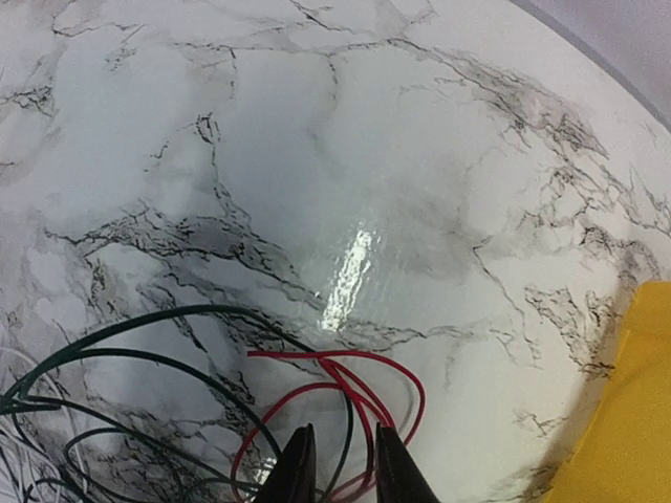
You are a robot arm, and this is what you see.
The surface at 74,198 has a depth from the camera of 4.4 inches.
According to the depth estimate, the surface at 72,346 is 4.3 inches from the camera.
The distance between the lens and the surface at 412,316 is 5.1 inches.
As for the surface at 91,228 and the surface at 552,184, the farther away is the surface at 552,184.
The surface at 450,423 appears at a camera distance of 5.2 inches.
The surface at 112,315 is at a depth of 4.5 inches.
